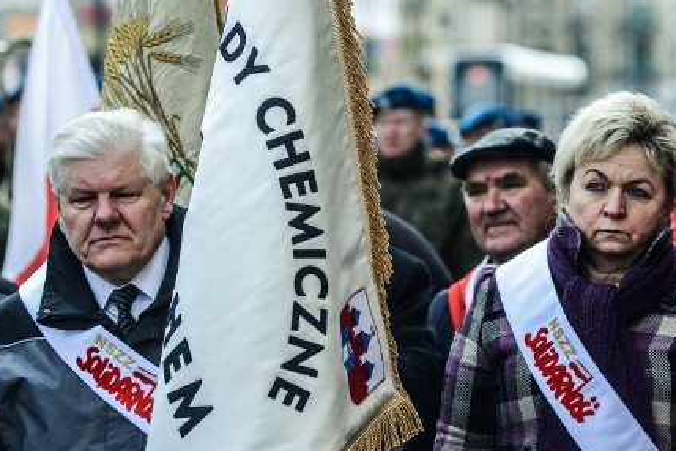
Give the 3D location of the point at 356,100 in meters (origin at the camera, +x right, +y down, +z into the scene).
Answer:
(0.04, -0.29, 4.45)

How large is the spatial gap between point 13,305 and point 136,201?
40 centimetres

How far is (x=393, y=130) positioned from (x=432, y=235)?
739 mm

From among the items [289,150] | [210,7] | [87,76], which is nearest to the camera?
[289,150]

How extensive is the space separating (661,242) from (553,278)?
28cm

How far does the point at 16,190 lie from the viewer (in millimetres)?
8052

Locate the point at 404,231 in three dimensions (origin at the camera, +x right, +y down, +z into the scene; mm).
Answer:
(236, 20, 6763)

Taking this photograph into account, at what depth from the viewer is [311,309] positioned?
4248mm

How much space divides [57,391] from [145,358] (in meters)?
0.22

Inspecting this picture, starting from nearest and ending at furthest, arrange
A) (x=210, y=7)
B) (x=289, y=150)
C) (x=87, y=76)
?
(x=289, y=150) → (x=210, y=7) → (x=87, y=76)

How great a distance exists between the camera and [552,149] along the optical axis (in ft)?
20.4

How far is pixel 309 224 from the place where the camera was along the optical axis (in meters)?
4.28

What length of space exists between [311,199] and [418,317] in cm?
187

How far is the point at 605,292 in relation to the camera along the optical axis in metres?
4.42

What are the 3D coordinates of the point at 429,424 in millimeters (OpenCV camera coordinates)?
(299, 652, 6189)

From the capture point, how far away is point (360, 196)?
4.41 metres

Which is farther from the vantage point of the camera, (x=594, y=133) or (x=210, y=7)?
(x=210, y=7)

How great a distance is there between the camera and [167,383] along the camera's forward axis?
420 centimetres

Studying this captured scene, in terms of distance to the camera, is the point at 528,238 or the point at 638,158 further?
the point at 528,238

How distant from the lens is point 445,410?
459 cm

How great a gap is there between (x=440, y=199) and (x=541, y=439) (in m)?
5.25

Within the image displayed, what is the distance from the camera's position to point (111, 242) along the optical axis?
4.54 meters

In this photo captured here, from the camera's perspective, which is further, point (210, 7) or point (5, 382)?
point (210, 7)
